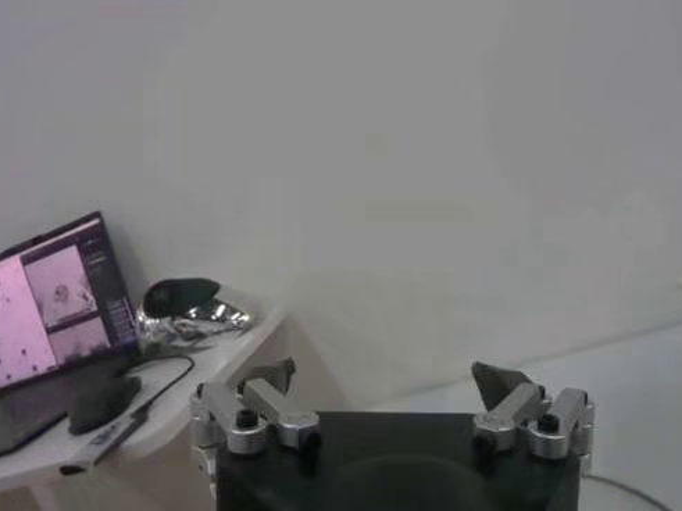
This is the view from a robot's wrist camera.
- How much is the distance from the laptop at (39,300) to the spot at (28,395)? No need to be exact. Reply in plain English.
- roughly 16 cm
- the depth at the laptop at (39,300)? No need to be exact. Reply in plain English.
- Roughly 85 cm from the viewpoint.
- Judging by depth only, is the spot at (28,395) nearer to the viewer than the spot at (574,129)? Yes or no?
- no
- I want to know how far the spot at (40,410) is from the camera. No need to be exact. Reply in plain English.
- Around 68 cm.
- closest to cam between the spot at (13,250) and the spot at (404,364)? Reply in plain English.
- Should be the spot at (404,364).
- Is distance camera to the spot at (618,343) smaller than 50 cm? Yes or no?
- no
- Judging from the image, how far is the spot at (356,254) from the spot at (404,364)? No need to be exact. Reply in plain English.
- About 20 cm, straight-line.
